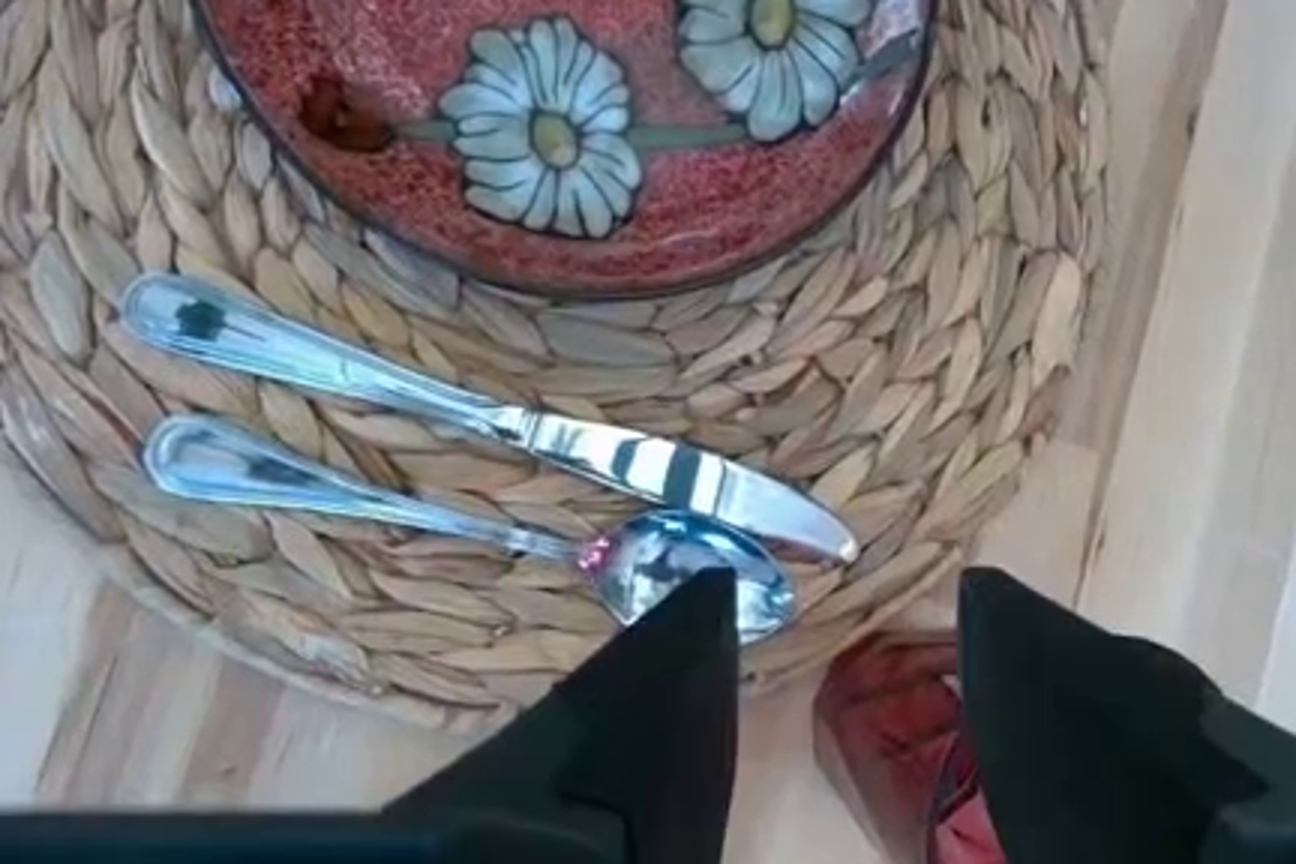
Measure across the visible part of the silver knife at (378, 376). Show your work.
Real size ≈ 21.0 cm
Opposite edges: (123, 297), (839, 520)
Size in the image = sqrt((839 - 123)^2 + (520 - 297)^2) = 750 px
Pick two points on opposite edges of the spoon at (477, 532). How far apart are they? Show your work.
Real size ≈ 17.9 cm
Opposite edges: (144, 466), (794, 595)
Size in the image = sqrt((794 - 144)^2 + (595 - 466)^2) = 663 px
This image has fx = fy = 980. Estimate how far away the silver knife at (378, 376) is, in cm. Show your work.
Distance = focal length * real size / size in the image = 980 * 21.0 / 750 = 27.4 cm
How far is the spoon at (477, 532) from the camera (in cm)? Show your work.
Distance = focal length * real size / size in the image = 980 * 17.9 / 663 = 26.5 cm
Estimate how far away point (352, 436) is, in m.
0.274
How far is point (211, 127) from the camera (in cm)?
26.8
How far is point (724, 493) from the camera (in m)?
0.293
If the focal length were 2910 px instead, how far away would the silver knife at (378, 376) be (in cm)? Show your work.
Distance = focal length * real size / size in the image = 2910 * 21.0 / 750 = 81.5 cm
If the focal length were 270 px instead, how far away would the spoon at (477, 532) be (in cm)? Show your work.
Distance = focal length * real size / size in the image = 270 * 17.9 / 663 = 7.3 cm
